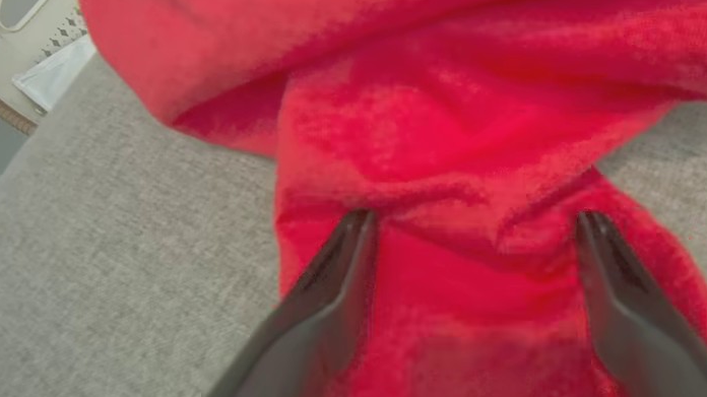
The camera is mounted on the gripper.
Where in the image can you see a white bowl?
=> I can't find the white bowl in this picture.
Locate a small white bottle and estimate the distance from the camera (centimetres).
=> No small white bottle in view, so I can't say.
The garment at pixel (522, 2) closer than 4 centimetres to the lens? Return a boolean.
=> false
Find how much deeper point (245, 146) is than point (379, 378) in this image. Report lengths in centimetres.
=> 2.8 centimetres
